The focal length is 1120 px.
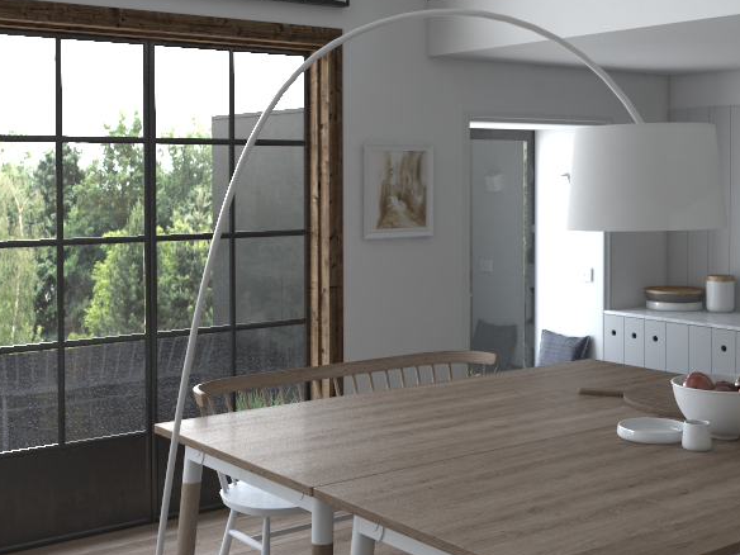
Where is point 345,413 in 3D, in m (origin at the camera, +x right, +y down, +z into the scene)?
(-0.08, 0.45, 3.79)

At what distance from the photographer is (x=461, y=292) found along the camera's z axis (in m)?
5.89

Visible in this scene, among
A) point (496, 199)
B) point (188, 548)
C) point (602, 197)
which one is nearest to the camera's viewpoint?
point (602, 197)

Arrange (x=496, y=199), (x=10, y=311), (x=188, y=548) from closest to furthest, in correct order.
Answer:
(x=188, y=548) → (x=10, y=311) → (x=496, y=199)

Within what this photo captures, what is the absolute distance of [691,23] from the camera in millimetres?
4392

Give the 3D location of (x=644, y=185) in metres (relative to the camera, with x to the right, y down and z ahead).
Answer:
(0.73, -0.24, 2.95)

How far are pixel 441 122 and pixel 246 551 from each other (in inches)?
92.3

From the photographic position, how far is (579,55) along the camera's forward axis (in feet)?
10.3

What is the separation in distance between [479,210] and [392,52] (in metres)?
1.51

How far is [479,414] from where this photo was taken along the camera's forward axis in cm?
375

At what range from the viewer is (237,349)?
5.29 metres

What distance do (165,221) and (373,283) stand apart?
3.62 feet

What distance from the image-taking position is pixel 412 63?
5.59 m

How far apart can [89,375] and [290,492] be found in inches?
78.8

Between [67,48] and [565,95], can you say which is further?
[565,95]

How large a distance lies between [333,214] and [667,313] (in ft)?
7.16

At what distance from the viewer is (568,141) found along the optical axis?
6699mm

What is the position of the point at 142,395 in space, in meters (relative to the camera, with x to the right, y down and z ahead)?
(-1.00, 0.52, 5.03)

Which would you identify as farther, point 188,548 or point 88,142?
point 88,142

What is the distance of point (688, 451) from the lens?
127 inches

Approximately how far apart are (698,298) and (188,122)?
318cm

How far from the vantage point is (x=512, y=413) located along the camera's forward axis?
12.3 feet

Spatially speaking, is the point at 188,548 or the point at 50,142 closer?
the point at 188,548
